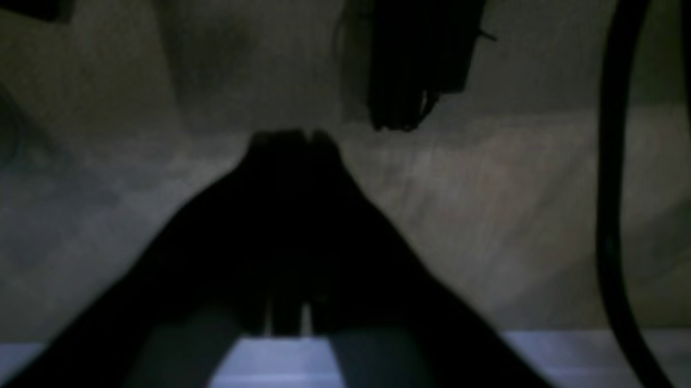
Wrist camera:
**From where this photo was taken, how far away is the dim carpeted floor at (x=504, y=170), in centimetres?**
89.4

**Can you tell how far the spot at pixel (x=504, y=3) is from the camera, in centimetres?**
68.5

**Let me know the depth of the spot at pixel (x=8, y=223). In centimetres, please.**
81.7

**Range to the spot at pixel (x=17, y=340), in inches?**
41.8

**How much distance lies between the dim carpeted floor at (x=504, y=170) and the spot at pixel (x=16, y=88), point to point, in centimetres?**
79.9

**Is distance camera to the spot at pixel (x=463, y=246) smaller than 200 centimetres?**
Yes.

